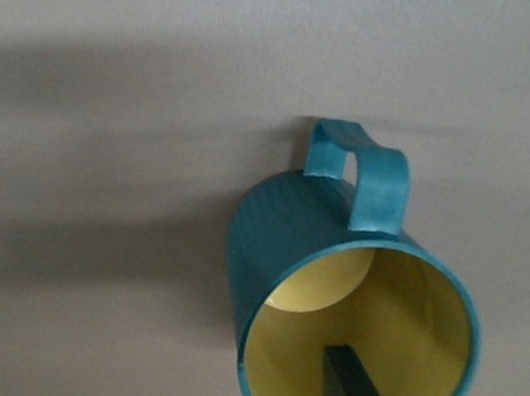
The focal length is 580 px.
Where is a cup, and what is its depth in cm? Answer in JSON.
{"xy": [297, 235], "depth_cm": 20.0}
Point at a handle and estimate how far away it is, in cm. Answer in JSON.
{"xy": [382, 186], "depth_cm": 18.2}
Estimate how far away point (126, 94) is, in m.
0.256
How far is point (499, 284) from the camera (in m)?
0.281
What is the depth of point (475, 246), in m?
0.276
